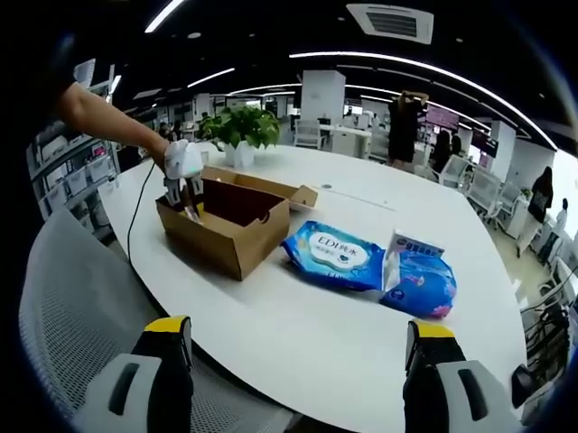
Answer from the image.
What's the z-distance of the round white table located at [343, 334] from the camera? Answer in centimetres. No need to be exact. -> around 24 centimetres
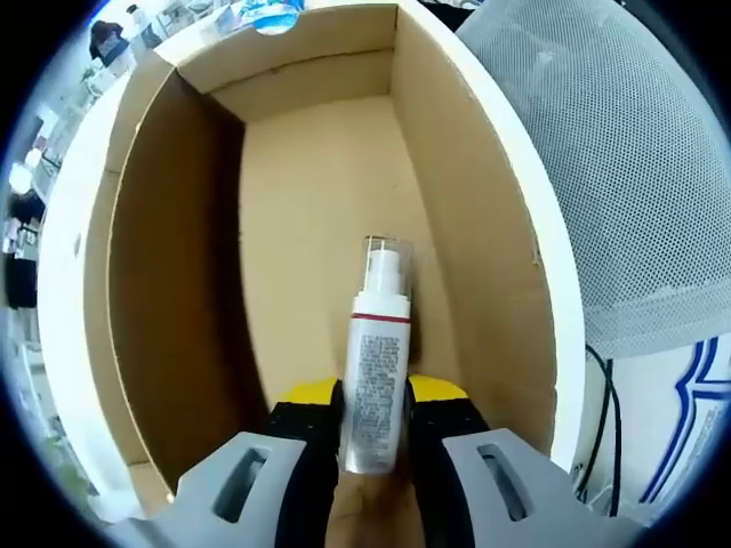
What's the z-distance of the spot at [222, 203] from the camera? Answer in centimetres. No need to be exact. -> around 14 centimetres
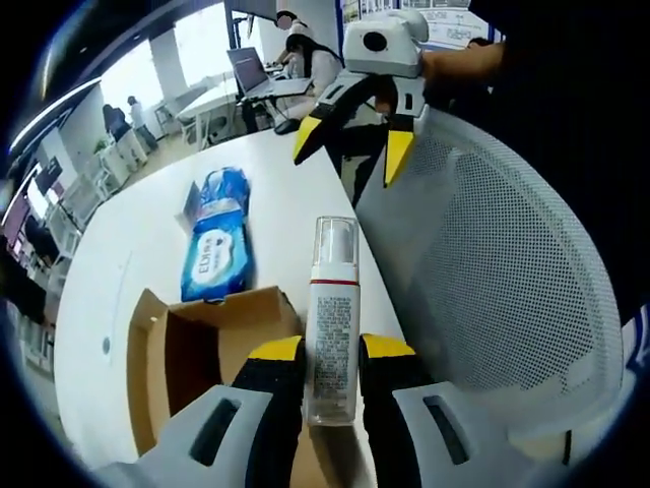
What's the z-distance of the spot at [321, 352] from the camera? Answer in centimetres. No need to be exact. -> around 10 centimetres
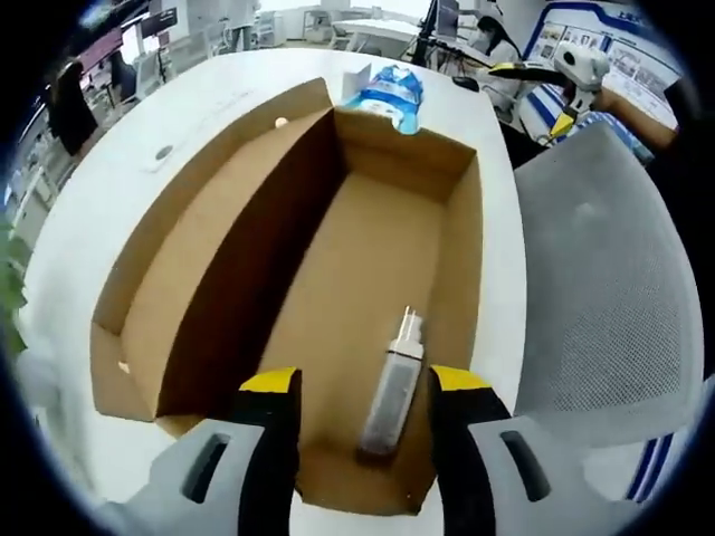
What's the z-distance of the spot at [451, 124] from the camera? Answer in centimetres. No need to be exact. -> around 38 centimetres
